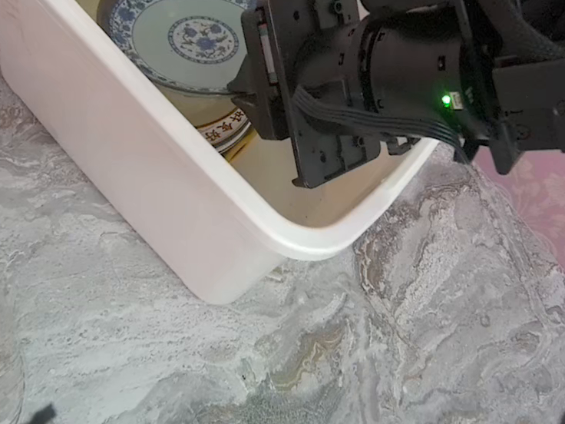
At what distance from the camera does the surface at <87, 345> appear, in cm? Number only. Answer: 38.5
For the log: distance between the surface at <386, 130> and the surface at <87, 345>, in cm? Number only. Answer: 26.8
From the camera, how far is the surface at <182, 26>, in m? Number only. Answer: 0.395
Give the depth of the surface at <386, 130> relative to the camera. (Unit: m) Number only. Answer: 0.233
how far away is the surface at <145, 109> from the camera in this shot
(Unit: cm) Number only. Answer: 27.1
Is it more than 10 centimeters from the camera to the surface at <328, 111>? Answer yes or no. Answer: yes
